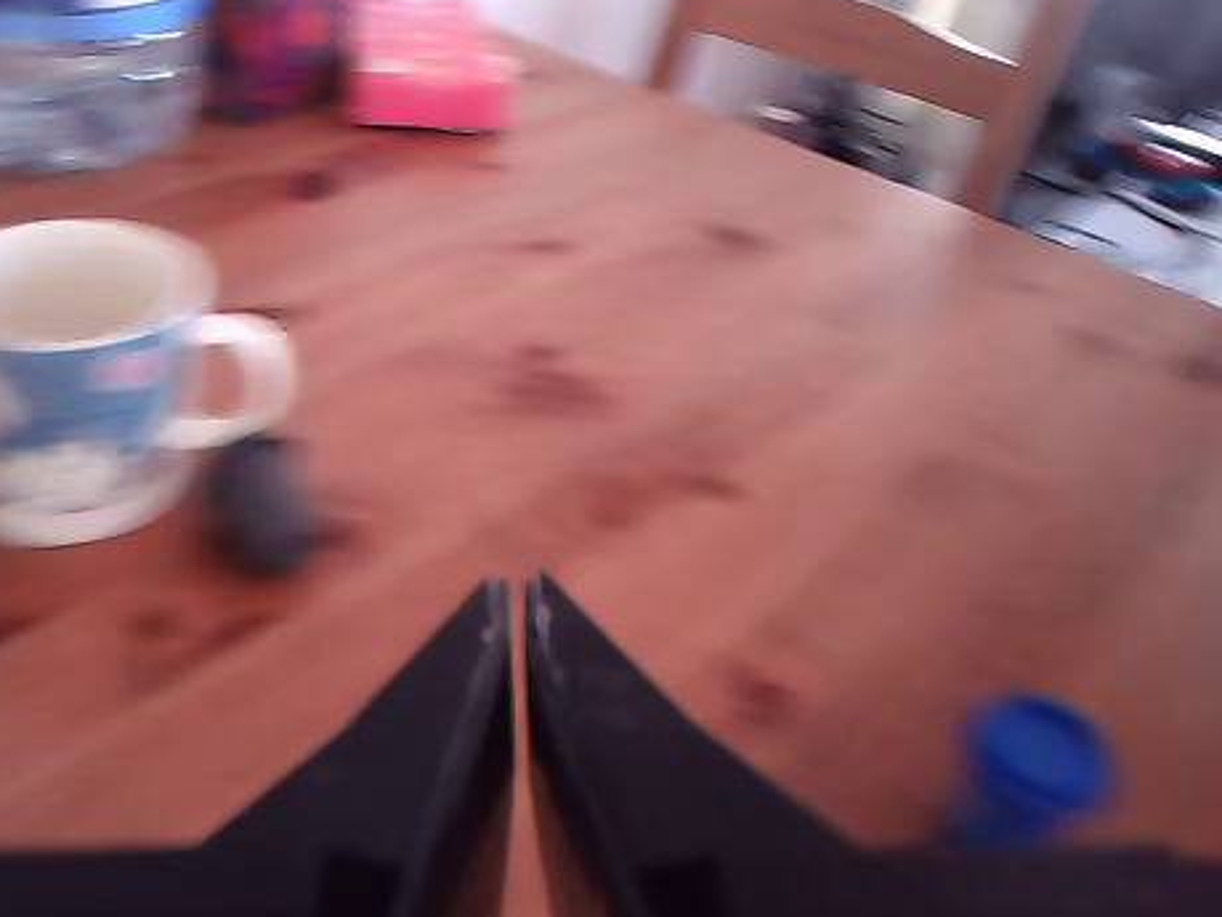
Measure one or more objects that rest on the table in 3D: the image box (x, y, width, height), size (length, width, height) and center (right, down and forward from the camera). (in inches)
1. small black object: [205, 433, 119, 141], [1.6, 1.2, 1.1], [-4.5, 0.6, 15.0] in

